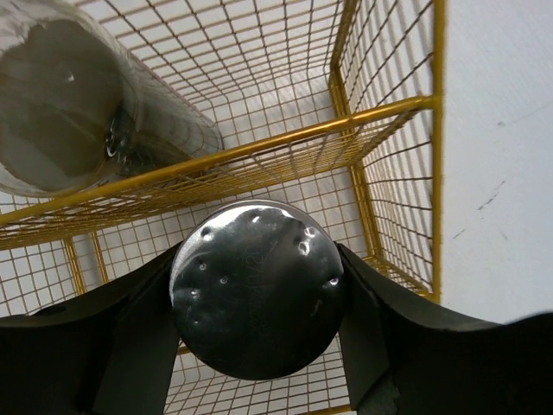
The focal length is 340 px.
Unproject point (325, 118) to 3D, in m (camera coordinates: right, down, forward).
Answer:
(0.043, -0.083, 0.299)

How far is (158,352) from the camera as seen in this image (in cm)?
10.3

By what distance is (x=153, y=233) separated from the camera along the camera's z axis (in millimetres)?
316

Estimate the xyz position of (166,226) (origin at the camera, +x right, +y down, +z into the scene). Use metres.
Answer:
(-0.103, 0.013, 0.315)

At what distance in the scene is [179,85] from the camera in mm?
305

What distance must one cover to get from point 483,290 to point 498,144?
128 millimetres

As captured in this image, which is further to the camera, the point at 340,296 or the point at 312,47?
the point at 312,47

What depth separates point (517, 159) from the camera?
0.950ft

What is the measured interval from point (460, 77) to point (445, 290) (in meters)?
0.187

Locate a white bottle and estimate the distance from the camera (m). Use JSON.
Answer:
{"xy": [257, 290], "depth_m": 0.106}

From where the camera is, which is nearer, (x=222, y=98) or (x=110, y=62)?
(x=110, y=62)

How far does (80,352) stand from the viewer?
6.2 cm

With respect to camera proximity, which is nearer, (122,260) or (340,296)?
(340,296)

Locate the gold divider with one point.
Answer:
(260, 156)

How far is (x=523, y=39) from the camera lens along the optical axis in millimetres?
282

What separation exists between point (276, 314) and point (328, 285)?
19 mm

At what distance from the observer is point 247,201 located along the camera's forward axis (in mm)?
110

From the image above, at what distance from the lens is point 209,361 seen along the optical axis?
0.353 ft
